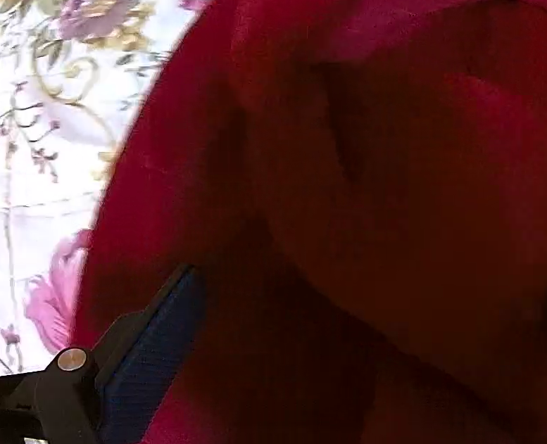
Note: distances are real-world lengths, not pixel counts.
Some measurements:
Prompt: need distance the point at (38, 185) to the point at (39, 211)
Response: 1.3 cm

Prompt: Find out if the point at (171, 297) is farther than 8.2 cm from the camera
A: Yes
B: No
Response: A

Prompt: Find the real distance, not the image one, between the point at (102, 300) and the point at (284, 36).
A: 3.8 cm
B: 6.5 cm
C: 11.0 cm
Response: C

Prompt: I'd like the distance from the camera to the point at (136, 229).
A: 9.5 cm
B: 5.6 cm
C: 16.1 cm
Response: C

